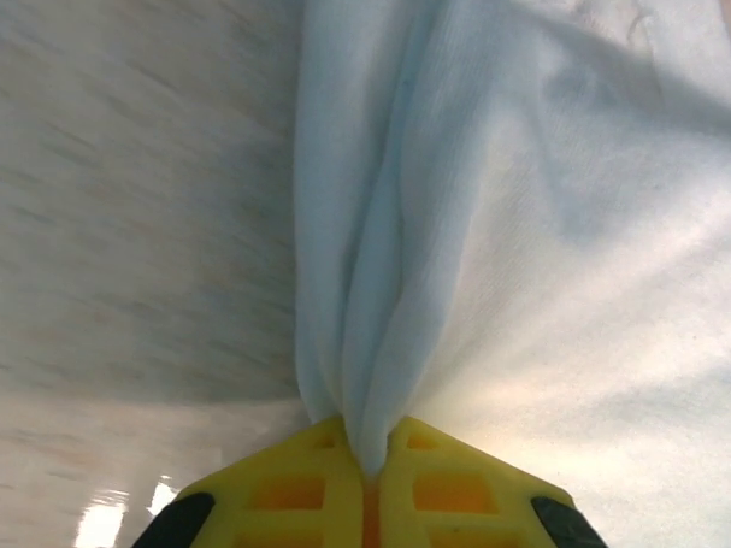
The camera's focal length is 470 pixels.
Query: is pixel (713, 410) closer than 30 cm to the camera
Result: Yep
Query: does the camera sit more than 20 cm from pixel (125, 529)
Result: Nope
Query: camera to pixel (596, 423) distance pls
(Unit: cm) Roughly is fine.
Result: Pixel (596, 423) sits about 13 cm away.
Query: Pixel (576, 478) from pixel (425, 239), distance in cm? Roughly is fine.
Result: About 9 cm apart.
Query: I'd like the distance from the camera to pixel (249, 170). (Unit: cm) Roughly is fine.
Result: Pixel (249, 170) sits about 10 cm away.
Query: Which is further into the scene, pixel (576, 478) or pixel (106, 316)?
Result: Probably pixel (576, 478).
Query: Estimate how far from the lens pixel (425, 239) is. (Unit: cm) Roughly is fine.
Result: I'd say 10 cm.
